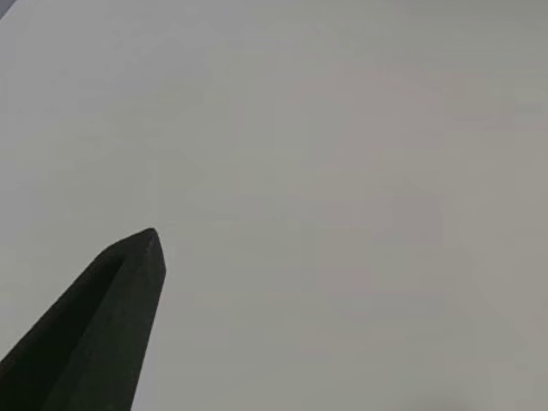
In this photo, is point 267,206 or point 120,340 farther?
point 267,206

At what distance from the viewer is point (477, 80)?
329 mm

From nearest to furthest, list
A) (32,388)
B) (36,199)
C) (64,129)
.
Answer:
(32,388), (36,199), (64,129)

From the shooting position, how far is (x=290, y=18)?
15.78 inches

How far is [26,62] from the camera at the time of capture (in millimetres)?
402

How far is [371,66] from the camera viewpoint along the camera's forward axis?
0.352 m

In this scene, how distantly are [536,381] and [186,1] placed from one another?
1.029 feet

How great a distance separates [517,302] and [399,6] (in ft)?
0.720

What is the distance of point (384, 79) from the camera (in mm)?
340

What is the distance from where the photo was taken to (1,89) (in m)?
0.384

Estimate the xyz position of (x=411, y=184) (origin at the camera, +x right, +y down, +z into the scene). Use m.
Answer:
(0.055, -0.008, 0.280)

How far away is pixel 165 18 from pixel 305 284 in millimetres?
229

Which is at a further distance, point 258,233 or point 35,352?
point 258,233

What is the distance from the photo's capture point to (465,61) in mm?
342

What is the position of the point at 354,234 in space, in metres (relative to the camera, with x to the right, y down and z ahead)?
(0.030, 0.011, 0.263)

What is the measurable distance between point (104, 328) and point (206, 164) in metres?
0.217

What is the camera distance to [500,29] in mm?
361

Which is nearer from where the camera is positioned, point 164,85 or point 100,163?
point 100,163

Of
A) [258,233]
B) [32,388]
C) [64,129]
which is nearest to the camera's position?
[32,388]

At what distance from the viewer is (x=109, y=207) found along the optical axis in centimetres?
29.8

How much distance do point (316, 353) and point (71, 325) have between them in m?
0.138

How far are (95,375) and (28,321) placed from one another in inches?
6.92

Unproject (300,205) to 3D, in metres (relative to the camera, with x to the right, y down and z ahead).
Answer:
(0.011, 0.000, 0.280)
